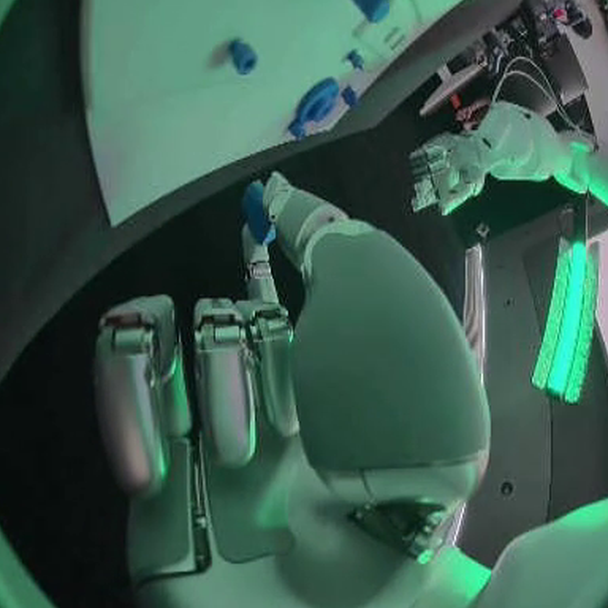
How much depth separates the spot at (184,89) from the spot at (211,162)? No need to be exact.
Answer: roughly 10 centimetres
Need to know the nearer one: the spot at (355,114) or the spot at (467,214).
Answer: the spot at (355,114)
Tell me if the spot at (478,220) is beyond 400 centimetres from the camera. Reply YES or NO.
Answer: NO
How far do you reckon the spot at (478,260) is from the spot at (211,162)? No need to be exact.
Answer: roughly 279 centimetres
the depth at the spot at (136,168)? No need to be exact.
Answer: roughly 11 centimetres
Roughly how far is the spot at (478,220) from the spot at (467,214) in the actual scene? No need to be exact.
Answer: roughly 16 centimetres
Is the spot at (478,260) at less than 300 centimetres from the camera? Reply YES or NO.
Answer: YES
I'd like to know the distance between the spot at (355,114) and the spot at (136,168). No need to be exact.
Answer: roughly 44 centimetres
